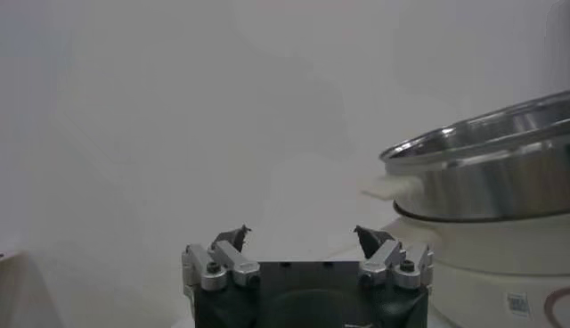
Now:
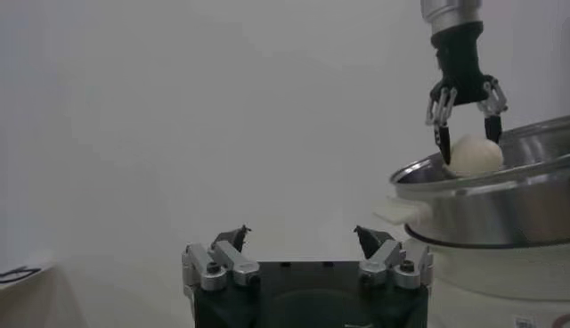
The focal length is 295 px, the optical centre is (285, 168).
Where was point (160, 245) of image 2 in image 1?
[139, 230]
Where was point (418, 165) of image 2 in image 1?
[408, 144]
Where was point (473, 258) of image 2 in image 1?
[464, 234]
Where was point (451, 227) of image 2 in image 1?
[441, 202]
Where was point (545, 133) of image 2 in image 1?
[539, 110]
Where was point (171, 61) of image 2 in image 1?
[149, 35]
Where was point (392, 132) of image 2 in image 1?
[381, 115]
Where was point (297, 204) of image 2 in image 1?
[283, 188]
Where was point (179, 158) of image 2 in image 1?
[158, 138]
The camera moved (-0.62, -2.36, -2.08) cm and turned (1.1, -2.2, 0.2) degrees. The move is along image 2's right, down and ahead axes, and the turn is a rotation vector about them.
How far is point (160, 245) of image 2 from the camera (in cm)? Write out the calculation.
In image 1: (139, 230)
Lens distortion: small
Corrected for the turn = (139, 230) rotated by (-1.1, 2.2, -0.2) degrees = (152, 235)
Disparity in y = 235 - 245 = -10 px
Pixels from centre = 235 - 168 = 67 px
Depth = (focal length * move down - pixels from centre * move ahead) / disparity = (295 * (-2.36) - 67 * (-2.08)) / (-10) = (-696.2 - (-139.36)) / (-10) = -556.84 / (-10) = 55.7 cm
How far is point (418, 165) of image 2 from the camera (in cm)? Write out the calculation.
In image 1: (408, 144)
Lens distortion: small
Corrected for the turn = (408, 144) rotated by (-1.1, 2.2, -0.2) degrees = (421, 149)
Disparity in y = 149 - 165 = -16 px
Pixels from centre = 149 - 168 = -19 px
Depth = (focal length * move down - pixels from centre * move ahead) / disparity = (295 * (-2.36) - (-19) * (-2.08)) / (-16) = (-696.2 - 39.52) / (-16) = -735.72 / (-16) = 46.0 cm
